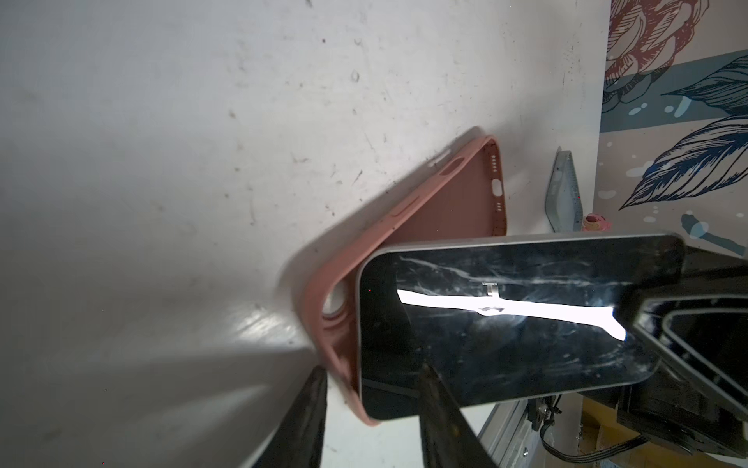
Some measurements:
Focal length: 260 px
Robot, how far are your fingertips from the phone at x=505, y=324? Around 6.1 cm.
